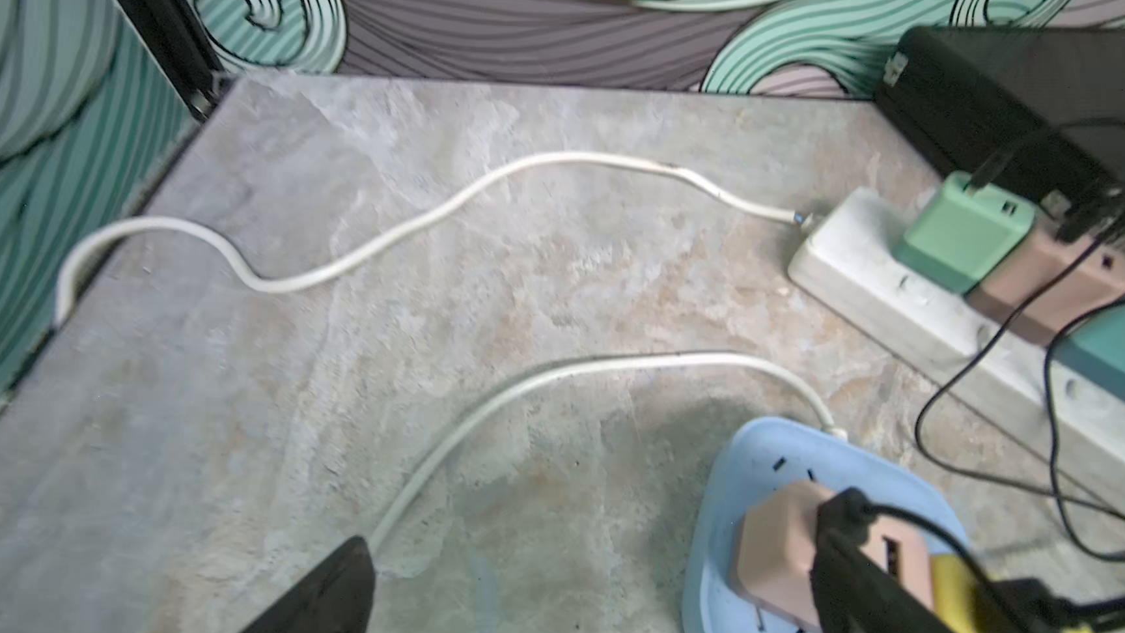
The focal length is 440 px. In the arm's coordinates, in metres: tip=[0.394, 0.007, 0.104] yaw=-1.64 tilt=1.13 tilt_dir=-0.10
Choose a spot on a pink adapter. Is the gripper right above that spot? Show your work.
Pink adapter: pixel (773, 550)
Going straight down, the gripper lands at: (578, 599)
Error right in the image ≈ 0.052 m
Error up in the image ≈ 0.004 m
Image right, in the arm's axes = (cos(yaw), sin(yaw)) = (cos(-1.64), sin(-1.64)) = (-0.069, -0.998)
Image up, in the arm's axes = (-sin(yaw), cos(yaw)) = (0.998, -0.069)
Move = error right × image right + error up × image up = 0.052 × (-0.069, -0.998) + 0.004 × (0.998, -0.069) = (0.000, -0.052) m
Goal = tip + move = (0.394, 0.007) + (0.000, -0.052) = (0.394, -0.045) m
Length of the move = √(0.000² + (-0.052)²) = 0.052 m
Lined up (within 0.02 m)? 0.052 ≥ 0.02, so no
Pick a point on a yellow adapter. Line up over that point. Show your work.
Yellow adapter: pixel (956, 585)
Going straight down, the gripper lands at: (578, 599)
Error right in the image ≈ 0.099 m
Error up in the image ≈ -0.004 m
Image right, in the arm's axes = (cos(yaw), sin(yaw)) = (cos(-1.64), sin(-1.64)) = (-0.069, -0.998)
Image up, in the arm's axes = (-sin(yaw), cos(yaw)) = (0.998, -0.069)
Move = error right × image right + error up × image up = 0.099 × (-0.069, -0.998) + (-0.004) × (0.998, -0.069) = (-0.011, -0.099) m
Goal = tip + move = (0.394, 0.007) + (-0.011, -0.099) = (0.383, -0.092) m
Length of the move = √((-0.011)² + (-0.099)²) = 0.100 m
Lined up before the move (within 0.02 m)? 0.100 ≥ 0.02, so no
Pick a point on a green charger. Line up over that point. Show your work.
Green charger: pixel (956, 236)
Going straight down, the gripper lands at: (578, 599)
Error right in the image ≈ 0.189 m
Error up in the image ≈ 0.141 m
Image right, in the arm's axes = (cos(yaw), sin(yaw)) = (cos(-1.64), sin(-1.64)) = (-0.069, -0.998)
Image up, in the arm's axes = (-sin(yaw), cos(yaw)) = (0.998, -0.069)
Move = error right × image right + error up × image up = 0.189 × (-0.069, -0.998) + 0.141 × (0.998, -0.069) = (0.128, -0.198) m
Goal = tip + move = (0.394, 0.007) + (0.128, -0.198) = (0.522, -0.191) m
Length of the move = √(0.128² + (-0.198)²) = 0.236 m
Lined up before the move (within 0.02 m)? 0.236 ≥ 0.02, so no
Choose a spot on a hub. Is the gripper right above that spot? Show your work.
Hub: pixel (752, 456)
Going straight down, the gripper lands at: (578, 599)
Error right in the image ≈ 0.072 m
Error up in the image ≈ 0.045 m
Image right, in the arm's axes = (cos(yaw), sin(yaw)) = (cos(-1.64), sin(-1.64)) = (-0.069, -0.998)
Image up, in the arm's axes = (-sin(yaw), cos(yaw)) = (0.998, -0.069)
Move = error right × image right + error up × image up = 0.072 × (-0.069, -0.998) + 0.045 × (0.998, -0.069) = (0.040, -0.075) m
Goal = tip + move = (0.394, 0.007) + (0.040, -0.075) = (0.434, -0.068) m
Length of the move = √(0.040² + (-0.075)²) = 0.085 m
Lined up (within 0.02 m)? 0.085 ≥ 0.02, so no
